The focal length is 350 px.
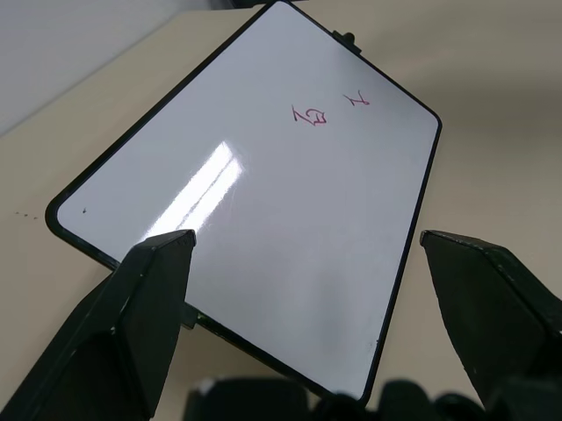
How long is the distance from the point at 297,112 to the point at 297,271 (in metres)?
0.123

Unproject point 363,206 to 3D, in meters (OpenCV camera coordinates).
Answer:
(0.059, -0.004, 0.248)

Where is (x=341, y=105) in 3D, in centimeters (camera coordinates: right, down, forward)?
(5.0, -8.9, 28.3)

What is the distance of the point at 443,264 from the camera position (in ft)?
0.302

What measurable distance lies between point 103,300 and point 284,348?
0.136m

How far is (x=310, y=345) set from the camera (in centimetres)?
19.0

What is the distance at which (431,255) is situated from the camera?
101 mm

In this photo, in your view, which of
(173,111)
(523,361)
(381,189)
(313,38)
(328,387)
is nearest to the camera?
(523,361)

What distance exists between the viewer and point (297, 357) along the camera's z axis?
0.604ft

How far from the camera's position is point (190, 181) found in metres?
0.201

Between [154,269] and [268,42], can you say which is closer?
[154,269]

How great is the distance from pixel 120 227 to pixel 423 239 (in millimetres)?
143

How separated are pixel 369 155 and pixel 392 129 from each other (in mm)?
47

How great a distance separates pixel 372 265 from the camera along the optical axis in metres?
0.230

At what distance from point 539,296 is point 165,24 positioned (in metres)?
0.891

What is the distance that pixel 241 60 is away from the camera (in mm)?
258

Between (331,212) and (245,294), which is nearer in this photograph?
(245,294)

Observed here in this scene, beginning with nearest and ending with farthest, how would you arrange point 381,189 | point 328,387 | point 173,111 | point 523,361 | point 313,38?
point 523,361 < point 328,387 < point 173,111 < point 381,189 < point 313,38

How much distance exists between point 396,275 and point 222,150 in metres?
0.144

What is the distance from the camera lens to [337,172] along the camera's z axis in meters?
0.251

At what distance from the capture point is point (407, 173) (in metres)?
0.283

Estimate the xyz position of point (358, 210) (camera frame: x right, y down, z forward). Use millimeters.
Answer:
(56, -2, 245)

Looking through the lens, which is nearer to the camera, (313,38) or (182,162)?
(182,162)
